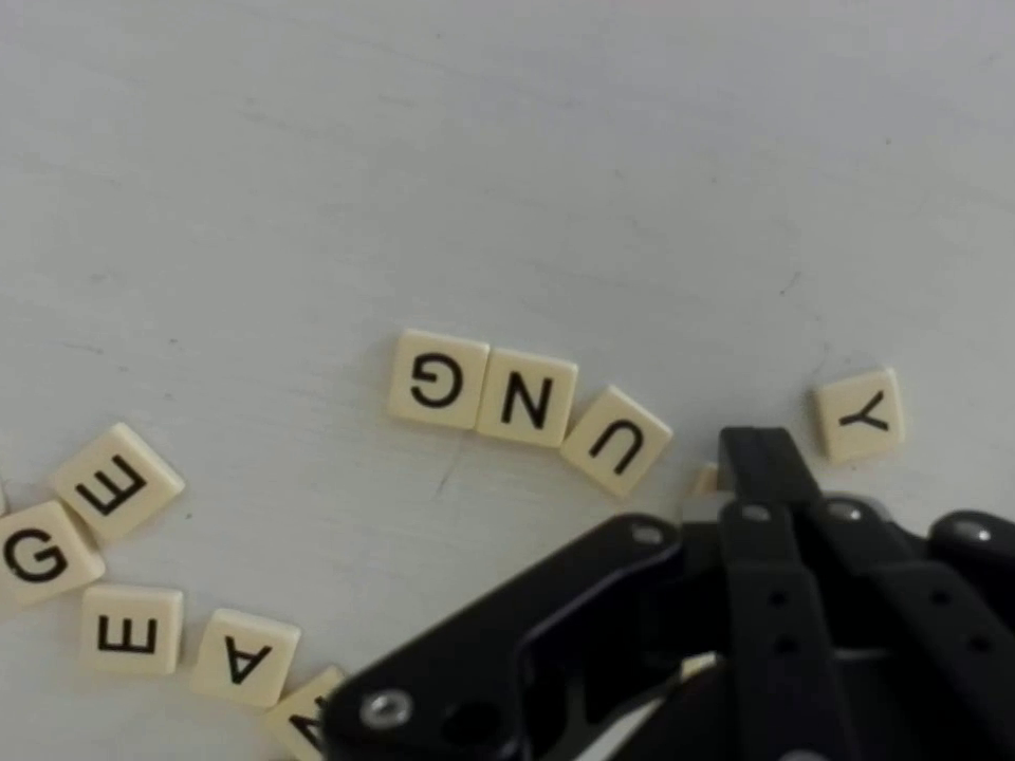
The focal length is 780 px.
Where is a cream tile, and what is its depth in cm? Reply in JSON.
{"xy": [39, 556], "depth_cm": 15.9}
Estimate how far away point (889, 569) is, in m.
0.105
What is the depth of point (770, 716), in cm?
7.6
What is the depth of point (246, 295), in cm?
15.6
